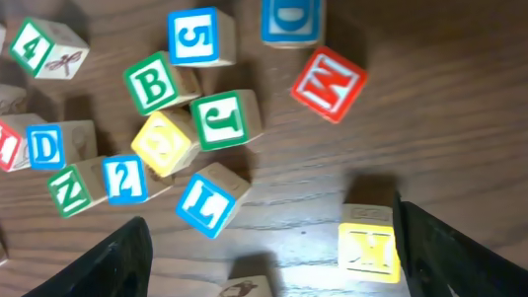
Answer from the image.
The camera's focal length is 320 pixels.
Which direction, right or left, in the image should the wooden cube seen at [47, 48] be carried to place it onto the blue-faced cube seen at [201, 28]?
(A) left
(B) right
(B)
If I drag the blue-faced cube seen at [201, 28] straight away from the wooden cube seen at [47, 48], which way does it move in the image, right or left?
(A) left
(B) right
(B)
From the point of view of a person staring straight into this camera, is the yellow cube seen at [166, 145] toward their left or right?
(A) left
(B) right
(B)
